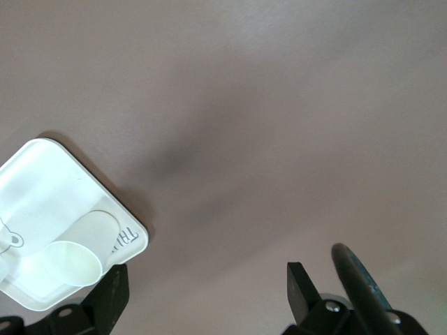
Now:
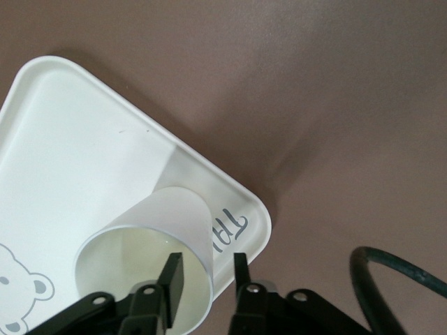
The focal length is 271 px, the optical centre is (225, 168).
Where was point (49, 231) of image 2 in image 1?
[25, 213]
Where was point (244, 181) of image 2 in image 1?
[139, 216]
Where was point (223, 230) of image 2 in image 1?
[125, 236]
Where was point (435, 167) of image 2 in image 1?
[234, 234]
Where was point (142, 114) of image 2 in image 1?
[90, 175]
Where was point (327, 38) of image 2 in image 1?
[189, 166]
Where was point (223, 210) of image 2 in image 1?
[126, 227]
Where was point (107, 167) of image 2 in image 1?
[66, 192]
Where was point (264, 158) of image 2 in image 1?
[151, 209]
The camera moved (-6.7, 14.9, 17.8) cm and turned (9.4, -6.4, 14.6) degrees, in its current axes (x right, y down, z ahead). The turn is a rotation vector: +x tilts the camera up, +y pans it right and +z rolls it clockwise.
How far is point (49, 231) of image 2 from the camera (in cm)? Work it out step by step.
In image 1: (25, 213)
Lens distortion: small
Corrected for the turn = (25, 213) rotated by (-9.4, 6.4, -14.6) degrees = (81, 300)
Shift in y = 300 − 231 = 69 px
Pixels from centre = 300 − 168 = 132 px
Depth = (focal length × move down − pixels from centre × move ahead) ÷ shift = (271 × 14.9 − 132 × 17.8) ÷ 69 = (4037.9 − 2349.6) ÷ 69 = 1688.3 ÷ 69 = 24.5 cm
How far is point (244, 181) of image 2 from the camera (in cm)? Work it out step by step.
In image 1: (139, 216)
Lens distortion: small
Corrected for the turn = (139, 216) rotated by (-9.4, 6.4, -14.6) degrees = (188, 278)
Shift in y = 278 − 181 = 97 px
Pixels from centre = 278 − 168 = 110 px
Depth = (focal length × move down − pixels from centre × move ahead) ÷ shift = (271 × 14.9 − 110 × 17.8) ÷ 97 = (4037.9 − 1958) ÷ 97 = 2079.9 ÷ 97 = 21.4 cm
